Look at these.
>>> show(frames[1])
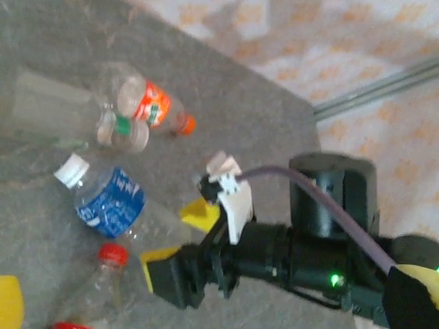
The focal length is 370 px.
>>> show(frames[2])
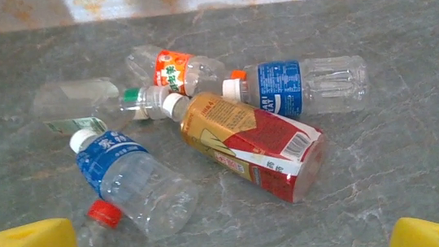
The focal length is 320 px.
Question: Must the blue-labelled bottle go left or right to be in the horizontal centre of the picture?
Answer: Right

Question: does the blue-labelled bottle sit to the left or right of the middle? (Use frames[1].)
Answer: Left

